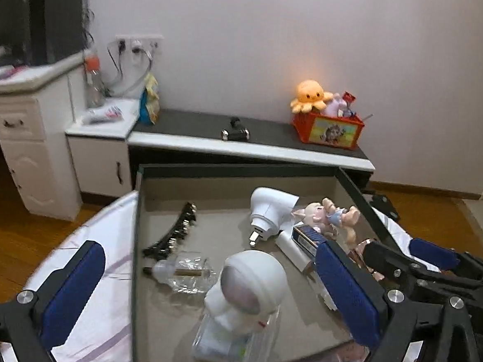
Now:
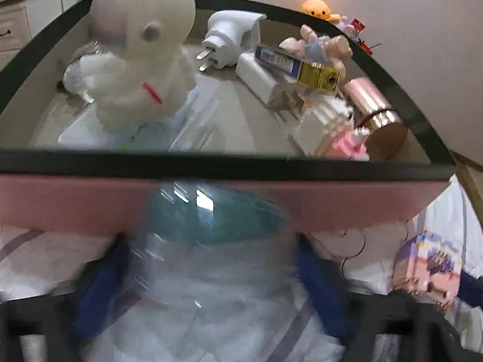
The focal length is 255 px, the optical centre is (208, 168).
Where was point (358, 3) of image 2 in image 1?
[348, 76]
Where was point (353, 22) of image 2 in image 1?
[345, 95]
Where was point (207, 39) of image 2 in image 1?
[255, 221]
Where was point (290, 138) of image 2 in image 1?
[319, 298]
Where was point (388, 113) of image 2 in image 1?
hidden
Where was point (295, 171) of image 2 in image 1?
[331, 350]
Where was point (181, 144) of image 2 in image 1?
[268, 335]
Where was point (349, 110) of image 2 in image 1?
hidden
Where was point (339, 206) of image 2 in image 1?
[350, 347]
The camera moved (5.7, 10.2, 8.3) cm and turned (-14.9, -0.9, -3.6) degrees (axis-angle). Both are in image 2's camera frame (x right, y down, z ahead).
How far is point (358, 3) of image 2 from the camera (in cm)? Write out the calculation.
Match in image 1: (348, 76)
Lens distortion: too large to triangulate
Depth: about 92.1 cm
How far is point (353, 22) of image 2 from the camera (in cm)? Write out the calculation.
Match in image 1: (345, 95)
Lens distortion: too large to triangulate
Depth: about 99.2 cm
